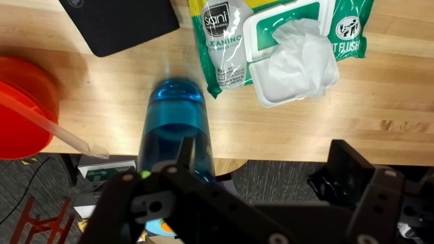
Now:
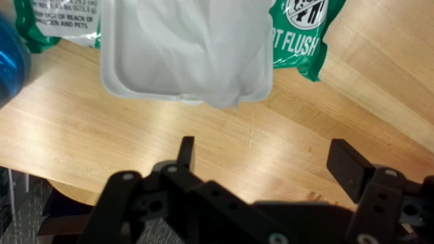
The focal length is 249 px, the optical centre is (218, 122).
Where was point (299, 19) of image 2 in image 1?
[345, 36]
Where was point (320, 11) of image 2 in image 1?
[356, 28]
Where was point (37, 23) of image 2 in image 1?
[220, 86]
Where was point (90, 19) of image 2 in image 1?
[242, 76]
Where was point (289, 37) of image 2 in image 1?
[341, 45]
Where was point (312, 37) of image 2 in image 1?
[355, 41]
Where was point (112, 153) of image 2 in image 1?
[246, 133]
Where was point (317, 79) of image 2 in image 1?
[364, 56]
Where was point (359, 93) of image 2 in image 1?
[399, 47]
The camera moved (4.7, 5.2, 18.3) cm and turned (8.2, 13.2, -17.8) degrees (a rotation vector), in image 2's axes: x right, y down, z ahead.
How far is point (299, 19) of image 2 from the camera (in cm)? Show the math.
Match in image 1: (345, 36)
Lens distortion: small
Without the rotation = (345, 36) rotated by (-8.2, -13.2, 17.8) degrees = (290, 109)
Parallax in y = 109 - 19 = 90 px
Pixels from centre = 109 - 122 = -13 px
Depth = (focal length * move down - pixels from centre * move ahead) / parallax = (249 * 5.2 - (-13) * 18.3) / 90 = (1294.8 - (-237.9)) / 90 = 1532.7 / 90 = 17.0 cm
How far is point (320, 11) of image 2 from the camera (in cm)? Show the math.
Match in image 1: (356, 28)
Lens distortion: small
Without the rotation = (356, 28) rotated by (-8.2, -13.2, 17.8) degrees = (300, 106)
Parallax in y = 106 - 11 = 95 px
Pixels from centre = 106 - 122 = -16 px
Depth = (focal length * move down - pixels from centre * move ahead) / parallax = (249 * 5.2 - (-16) * 18.3) / 95 = (1294.8 - (-292.8)) / 95 = 1587.6 / 95 = 16.7 cm
